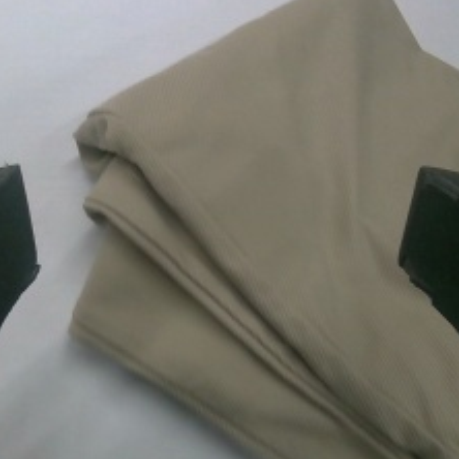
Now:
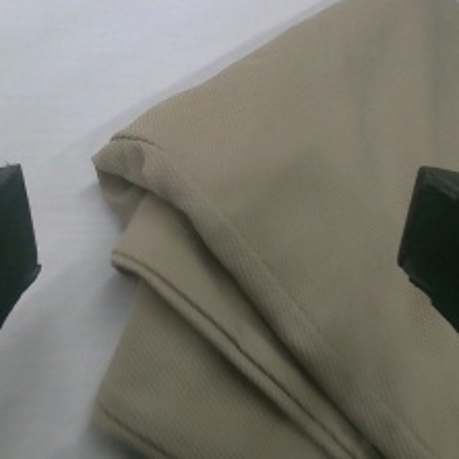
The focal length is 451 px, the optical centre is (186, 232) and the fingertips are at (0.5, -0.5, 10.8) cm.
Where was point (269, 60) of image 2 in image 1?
[221, 57]
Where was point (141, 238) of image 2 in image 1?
[110, 190]
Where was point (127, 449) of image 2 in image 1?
[98, 353]
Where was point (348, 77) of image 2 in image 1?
[287, 67]
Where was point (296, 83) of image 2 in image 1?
[241, 73]
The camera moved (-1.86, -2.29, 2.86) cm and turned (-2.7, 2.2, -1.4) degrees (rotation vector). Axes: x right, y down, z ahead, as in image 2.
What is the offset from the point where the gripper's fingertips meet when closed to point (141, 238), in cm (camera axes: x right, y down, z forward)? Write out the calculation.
In image 1: (110, 190)
Lens distortion: small
With the camera's turn undone = (110, 190) rotated by (2.7, -2.2, 1.4) degrees = (93, 166)
Parallax in y = 166 - 238 = -72 px
Pixels from centre = 166 - 232 = -66 px
Depth = (focal length * move down - pixels from centre * move ahead) / parallax = (451 * (-2.29) - (-66) * 2.86) / (-72) = (-1032.79 - (-188.76)) / (-72) = -844.03 / (-72) = 11.7 cm
Right of the camera = (x - centre x) * depth / focal length = (141 - 186) * 11.7 / 451 = -1.2 cm
Down from the camera = (y - centre y) * depth / focal length = (238 - 232) * 11.7 / 451 = 0.2 cm
Offset = (right, down, depth) - fingertips = (-1.2, 0.2, 11.7) - (0.5, -0.5, 10.8) = (-1.7, 0.7, 0.9) cm
Would the fingertips close on that exact spot? maybe
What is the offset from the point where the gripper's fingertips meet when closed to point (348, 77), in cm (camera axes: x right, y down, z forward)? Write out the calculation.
In image 1: (287, 67)
Lens distortion: small
With the camera's turn undone = (287, 67) rotated by (2.7, -2.2, 1.4) degrees = (275, 46)
Parallax in x = 275 - 348 = -73 px
Pixels from centre = 275 - 186 = 89 px
Depth = (focal length * move right - pixels from centre * move ahead) / parallax = (451 * (-1.86) - 89 * 2.86) / (-73) = (-838.86 - 254.54) / (-73) = -1093.4 / (-73) = 15.0 cm
Right of the camera = (x - centre x) * depth / focal length = (348 - 186) * 15.0 / 451 = 5.4 cm
Down from the camera = (y - centre y) * depth / focal length = (77 - 232) * 15.0 / 451 = -5.2 cm
Offset = (right, down, depth) - fingertips = (5.4, -5.2, 15.0) - (0.5, -0.5, 10.8) = (4.9, -4.7, 4.2) cm
Would the fingertips close on that exact spot? no
